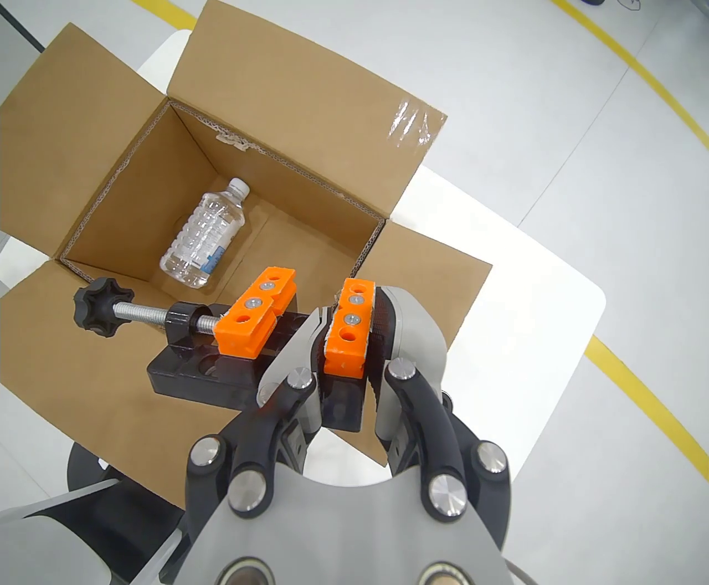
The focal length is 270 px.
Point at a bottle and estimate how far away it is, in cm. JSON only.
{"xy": [193, 256], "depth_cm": 39.7}
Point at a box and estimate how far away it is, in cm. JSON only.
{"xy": [107, 163], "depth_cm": 30.0}
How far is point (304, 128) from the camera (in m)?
0.30
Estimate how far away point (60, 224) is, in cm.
29.0
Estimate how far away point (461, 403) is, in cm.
45.1
